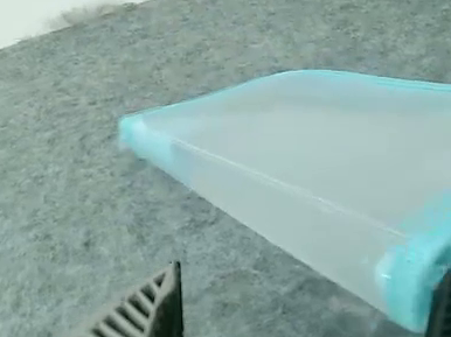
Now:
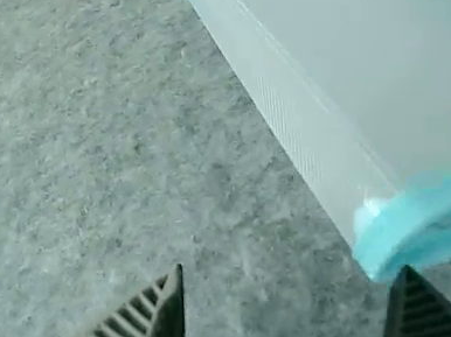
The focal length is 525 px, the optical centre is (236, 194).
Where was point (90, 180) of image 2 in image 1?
[33, 266]
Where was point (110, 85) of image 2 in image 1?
[73, 178]
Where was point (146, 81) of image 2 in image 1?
[108, 182]
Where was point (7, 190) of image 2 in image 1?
out of view
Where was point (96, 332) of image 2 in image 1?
on the gripper
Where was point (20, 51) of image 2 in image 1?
out of view
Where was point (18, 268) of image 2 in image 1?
out of view
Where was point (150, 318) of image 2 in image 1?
on the gripper
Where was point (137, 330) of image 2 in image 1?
on the gripper
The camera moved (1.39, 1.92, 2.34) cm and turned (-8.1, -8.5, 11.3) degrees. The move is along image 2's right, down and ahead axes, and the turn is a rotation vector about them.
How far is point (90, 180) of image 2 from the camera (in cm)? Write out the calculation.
Match in image 1: (33, 266)
Lens distortion: small
Without the rotation = (33, 266) rotated by (8.1, 8.5, -11.3) degrees = (130, 219)
Disparity in x = 130 - 90 = 40 px
Pixels from centre = 130 - 236 = -106 px
Depth = (focal length * move right - pixels from centre * move ahead) / disparity = (525 * 1.39 - (-106) * 2.34) / 40 = (729.75 - (-248.04)) / 40 = 977.79 / 40 = 24.4 cm
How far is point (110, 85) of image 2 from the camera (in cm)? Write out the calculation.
Match in image 1: (73, 178)
Lens distortion: small
Without the rotation = (73, 178) rotated by (8.1, 8.5, -11.3) degrees = (146, 129)
Disparity in y = 129 - 85 = 44 px
Pixels from centre = 129 - 194 = -65 px
Depth = (focal length * move down - pixels from centre * move ahead) / disparity = (525 * 1.92 - (-65) * 2.34) / 44 = (1008 - (-152.1)) / 44 = 1160.1 / 44 = 26.4 cm
